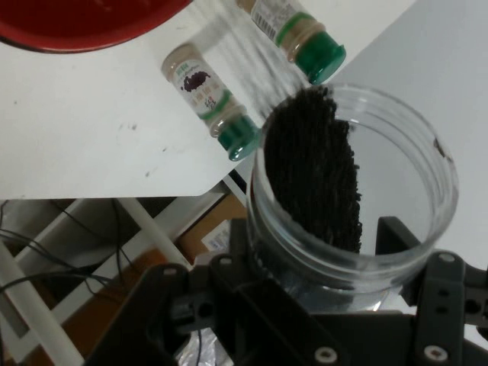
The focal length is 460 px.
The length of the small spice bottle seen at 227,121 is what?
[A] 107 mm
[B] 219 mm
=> [A]
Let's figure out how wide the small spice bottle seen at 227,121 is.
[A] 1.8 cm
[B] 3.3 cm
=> [B]
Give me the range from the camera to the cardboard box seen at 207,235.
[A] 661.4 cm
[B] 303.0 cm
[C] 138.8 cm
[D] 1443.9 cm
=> [C]
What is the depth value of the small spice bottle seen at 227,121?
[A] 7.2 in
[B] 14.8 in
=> [B]
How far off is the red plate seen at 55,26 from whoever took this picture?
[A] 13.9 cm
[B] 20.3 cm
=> [B]
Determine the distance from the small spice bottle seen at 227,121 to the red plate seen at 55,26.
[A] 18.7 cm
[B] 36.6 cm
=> [A]
